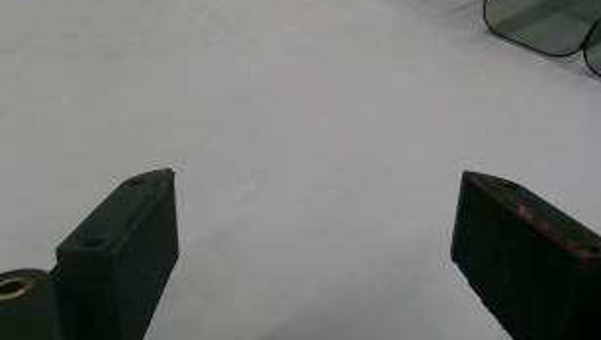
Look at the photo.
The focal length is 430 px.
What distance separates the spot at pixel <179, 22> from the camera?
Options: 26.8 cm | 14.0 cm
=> 26.8 cm
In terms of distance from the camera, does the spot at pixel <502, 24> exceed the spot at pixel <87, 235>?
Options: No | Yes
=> Yes
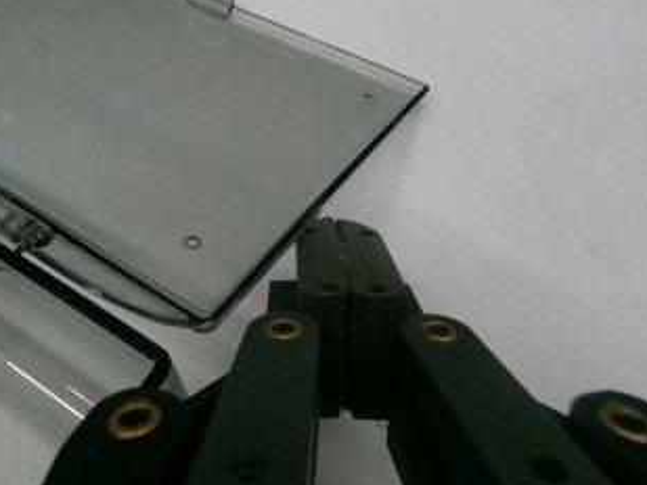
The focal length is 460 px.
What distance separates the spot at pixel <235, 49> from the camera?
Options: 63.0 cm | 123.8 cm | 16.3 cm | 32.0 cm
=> 16.3 cm
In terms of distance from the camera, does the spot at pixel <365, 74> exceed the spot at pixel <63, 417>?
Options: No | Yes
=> Yes
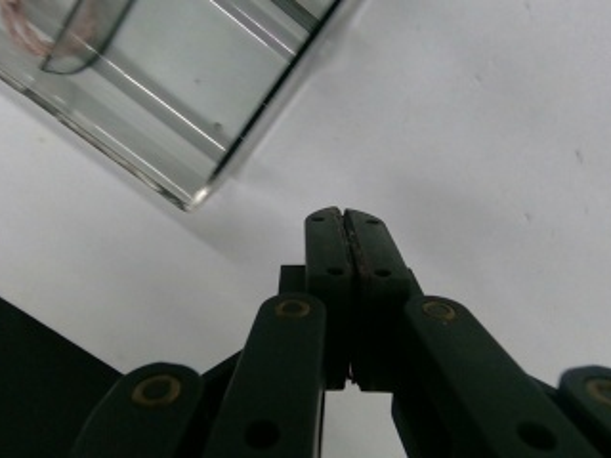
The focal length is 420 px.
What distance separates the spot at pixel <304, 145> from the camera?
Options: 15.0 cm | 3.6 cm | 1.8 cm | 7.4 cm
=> 15.0 cm
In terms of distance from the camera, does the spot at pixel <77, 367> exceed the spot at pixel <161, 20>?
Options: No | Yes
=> Yes
